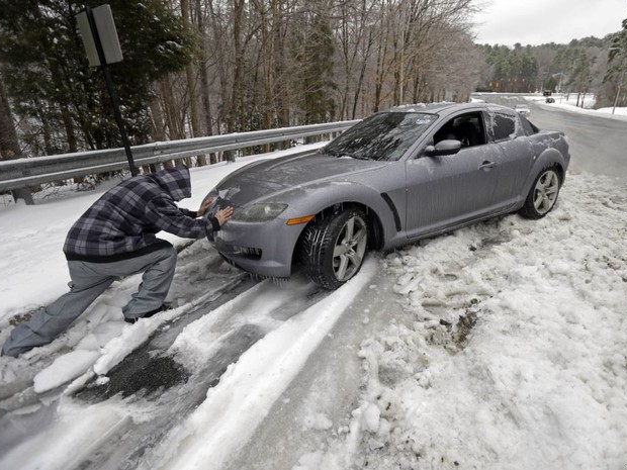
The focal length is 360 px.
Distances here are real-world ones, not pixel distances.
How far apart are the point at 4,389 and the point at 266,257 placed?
1.81 m

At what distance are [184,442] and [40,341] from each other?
57.1 inches

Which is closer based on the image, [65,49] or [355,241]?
[355,241]

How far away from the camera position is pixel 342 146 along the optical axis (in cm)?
396

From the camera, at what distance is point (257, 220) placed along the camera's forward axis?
2792 millimetres

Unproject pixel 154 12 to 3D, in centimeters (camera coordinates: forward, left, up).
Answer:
(781, 347, 486)

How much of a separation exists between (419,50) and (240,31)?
934cm

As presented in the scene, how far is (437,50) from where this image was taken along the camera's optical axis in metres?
21.4

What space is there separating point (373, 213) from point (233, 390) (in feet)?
6.08

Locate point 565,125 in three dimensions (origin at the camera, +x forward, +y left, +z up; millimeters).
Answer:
(20397, -14486, 6268)

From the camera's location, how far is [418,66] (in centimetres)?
2017

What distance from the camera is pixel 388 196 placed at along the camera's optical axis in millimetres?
3164

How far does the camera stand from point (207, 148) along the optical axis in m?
7.99

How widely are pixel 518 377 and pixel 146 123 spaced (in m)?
9.68

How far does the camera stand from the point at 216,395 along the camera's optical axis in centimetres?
204

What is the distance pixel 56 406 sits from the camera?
2064mm

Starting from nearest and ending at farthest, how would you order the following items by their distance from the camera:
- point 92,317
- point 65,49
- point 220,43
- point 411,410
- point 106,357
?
point 411,410 < point 106,357 < point 92,317 < point 65,49 < point 220,43

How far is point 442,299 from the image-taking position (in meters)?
2.90

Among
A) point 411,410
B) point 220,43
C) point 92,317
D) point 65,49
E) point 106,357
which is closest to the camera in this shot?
point 411,410

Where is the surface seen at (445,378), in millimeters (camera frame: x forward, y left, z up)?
(2093, -776, -844)

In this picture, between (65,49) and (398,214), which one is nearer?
(398,214)

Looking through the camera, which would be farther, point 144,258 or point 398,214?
point 398,214

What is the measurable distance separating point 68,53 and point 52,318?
7.13 metres
